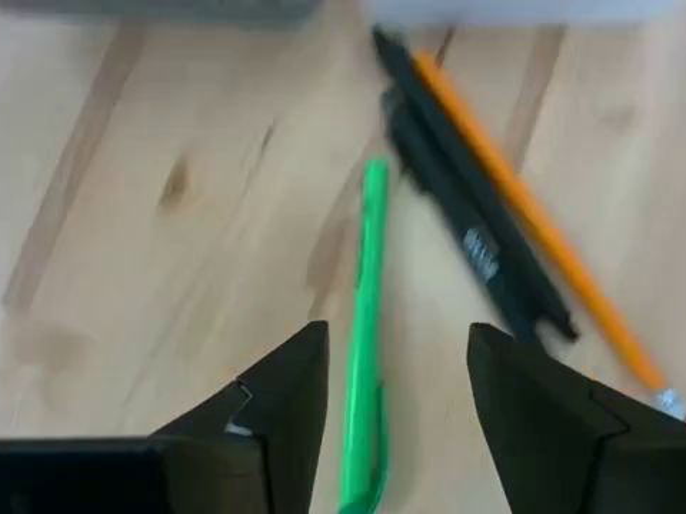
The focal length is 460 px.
From the camera, how far is the point at (265, 73), in centimetres? Just the number.
19.3
Order the point at (279, 474) and the point at (458, 410) by distance to the camera: which is closest?
point at (279, 474)
Give me the range from the camera to the point at (260, 277). Give it in centimetres. Just the number.
18.4
Tell me if the point at (109, 369) is beyond 9 cm from the camera.
yes
From the camera's point of view, is the point at (9, 37) more than 30 cm away?
no
Quick one: depth of the point at (99, 62), in centimetres? Just the number.
19.5
I'd like to know the distance between the point at (458, 410) and the point at (99, 62). Give it in centimetres. Just the number.
20.4
